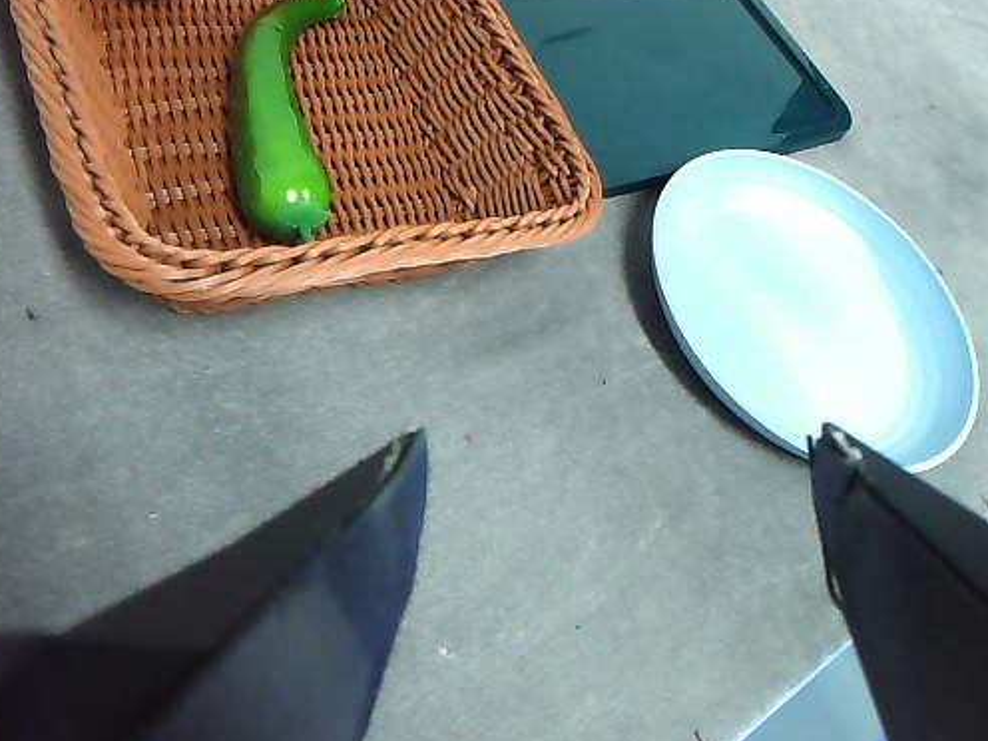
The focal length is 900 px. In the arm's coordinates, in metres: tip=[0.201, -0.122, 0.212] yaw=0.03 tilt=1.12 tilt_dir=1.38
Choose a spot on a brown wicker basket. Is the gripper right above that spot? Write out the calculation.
Brown wicker basket: at (479, 94)
Where the gripper would land: below the image
Gap right in the image ~ -0.004 m
Gap up in the image ~ 0.267 m
Image right, in the arm's axes = (cos(yaw), sin(yaw)) = (cos(0.03), sin(0.03)) = (1.000, 0.030)
Image up, in the arm's axes = (-sin(yaw), cos(yaw)) = (-0.030, 1.000)
Move = gap right * image right + gap up * image up = -0.004 * (1.000, 0.030) + 0.267 * (-0.030, 1.000) = (-0.012, 0.267) m
Target = tip + move = (0.201, -0.122) + (-0.012, 0.267) = (0.189, 0.145) m
Distance to move = sqrt((-0.012)**2 + 0.267**2) = 0.267 m
Lined up (within 0.02 m)? 0.267 >= 0.02, so no
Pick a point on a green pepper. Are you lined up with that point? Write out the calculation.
Green pepper: at (275, 128)
Where the gripper would land: below the image
Gap right in the image ~ -0.078 m
Gap up in the image ~ 0.205 m
Image right, in the arm's axes = (cos(yaw), sin(yaw)) = (cos(0.03), sin(0.03)) = (1.000, 0.030)
Image up, in the arm's axes = (-sin(yaw), cos(yaw)) = (-0.030, 1.000)
Move = gap right * image right + gap up * image up = -0.078 * (1.000, 0.030) + 0.205 * (-0.030, 1.000) = (-0.084, 0.203) m
Target = tip + move = (0.201, -0.122) + (-0.084, 0.203) = (0.117, 0.081) m
Distance to move = sqrt((-0.084)**2 + 0.203**2) = 0.220 m
Lined up (within 0.02 m)? 0.220 >= 0.02, so no
